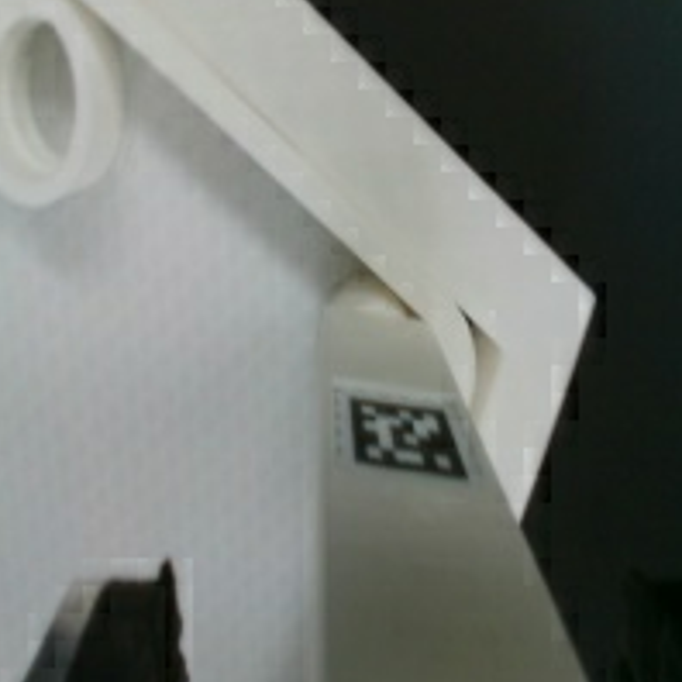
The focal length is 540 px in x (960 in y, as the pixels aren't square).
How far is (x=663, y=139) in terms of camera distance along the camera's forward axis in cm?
17.7

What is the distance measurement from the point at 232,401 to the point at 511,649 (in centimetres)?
13.2

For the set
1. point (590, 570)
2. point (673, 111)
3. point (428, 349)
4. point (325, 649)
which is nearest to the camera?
point (325, 649)

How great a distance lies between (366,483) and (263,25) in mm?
82

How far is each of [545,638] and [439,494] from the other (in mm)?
25

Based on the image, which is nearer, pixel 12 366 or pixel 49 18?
pixel 49 18

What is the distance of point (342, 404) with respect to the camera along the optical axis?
0.359 feet

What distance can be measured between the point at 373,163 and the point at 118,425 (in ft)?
0.325

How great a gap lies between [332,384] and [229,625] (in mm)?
101

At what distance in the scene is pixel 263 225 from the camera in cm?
17.5

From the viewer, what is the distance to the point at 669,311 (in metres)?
0.186

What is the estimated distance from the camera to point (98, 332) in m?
0.178

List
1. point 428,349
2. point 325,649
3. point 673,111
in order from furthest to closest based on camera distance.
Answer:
point 673,111, point 428,349, point 325,649

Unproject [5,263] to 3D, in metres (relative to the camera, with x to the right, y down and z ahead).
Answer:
(-0.104, -0.014, 0.174)

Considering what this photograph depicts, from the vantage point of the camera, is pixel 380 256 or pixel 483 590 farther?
pixel 380 256

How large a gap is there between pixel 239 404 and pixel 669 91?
0.154 meters

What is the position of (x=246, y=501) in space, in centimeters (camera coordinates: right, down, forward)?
(-3.2, 3.1, 18.8)

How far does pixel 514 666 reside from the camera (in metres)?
0.063

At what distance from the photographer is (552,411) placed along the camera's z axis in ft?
0.516

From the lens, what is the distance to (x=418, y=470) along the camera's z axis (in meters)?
0.093

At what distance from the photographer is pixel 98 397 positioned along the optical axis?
0.595 feet

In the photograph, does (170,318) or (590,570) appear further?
(590,570)

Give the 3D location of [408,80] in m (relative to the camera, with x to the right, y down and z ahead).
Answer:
(0.021, -0.047, 0.172)
